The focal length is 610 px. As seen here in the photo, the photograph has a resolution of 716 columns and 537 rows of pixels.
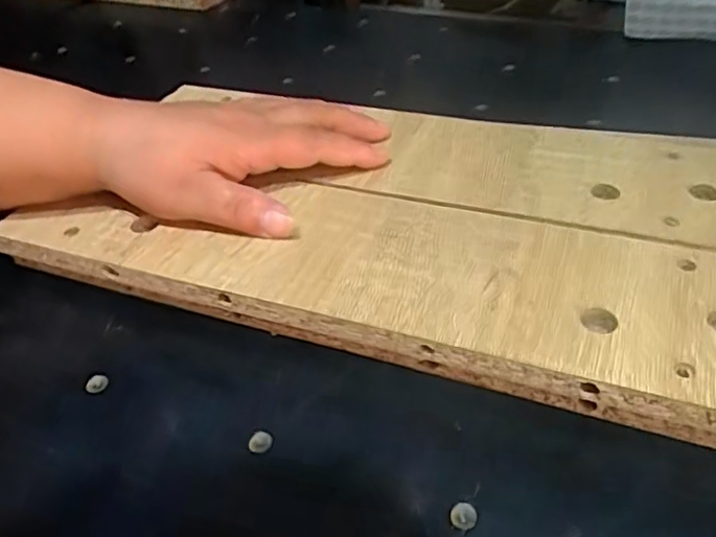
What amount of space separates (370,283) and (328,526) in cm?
10.4

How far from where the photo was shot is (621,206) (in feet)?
0.992

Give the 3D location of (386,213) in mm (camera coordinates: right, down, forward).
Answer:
(15, -29, 318)

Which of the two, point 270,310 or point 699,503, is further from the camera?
point 270,310

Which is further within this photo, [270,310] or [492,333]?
[270,310]

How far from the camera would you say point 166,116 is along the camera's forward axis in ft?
1.038

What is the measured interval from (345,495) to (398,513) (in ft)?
0.068

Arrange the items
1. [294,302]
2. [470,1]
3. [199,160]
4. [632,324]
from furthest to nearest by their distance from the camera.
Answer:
1. [470,1]
2. [199,160]
3. [294,302]
4. [632,324]

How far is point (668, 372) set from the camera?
0.220 metres

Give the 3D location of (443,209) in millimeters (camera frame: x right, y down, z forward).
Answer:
(45, -31, 314)

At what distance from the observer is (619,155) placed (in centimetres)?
34.6

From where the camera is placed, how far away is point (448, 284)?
26.8cm

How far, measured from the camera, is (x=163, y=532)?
8.56 inches

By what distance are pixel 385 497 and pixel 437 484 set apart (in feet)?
0.065

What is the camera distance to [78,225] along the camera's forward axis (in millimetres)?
325

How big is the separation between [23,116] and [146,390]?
15.1 centimetres

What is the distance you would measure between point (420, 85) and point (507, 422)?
450 millimetres

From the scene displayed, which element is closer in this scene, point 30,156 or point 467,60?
point 30,156

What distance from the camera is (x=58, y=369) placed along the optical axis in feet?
0.946

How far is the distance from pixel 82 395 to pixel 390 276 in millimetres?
144

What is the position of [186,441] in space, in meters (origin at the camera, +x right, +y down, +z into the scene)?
(-0.068, 0.069, 0.248)

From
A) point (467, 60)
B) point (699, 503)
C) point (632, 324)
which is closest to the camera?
point (699, 503)

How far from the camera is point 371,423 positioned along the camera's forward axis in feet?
0.810
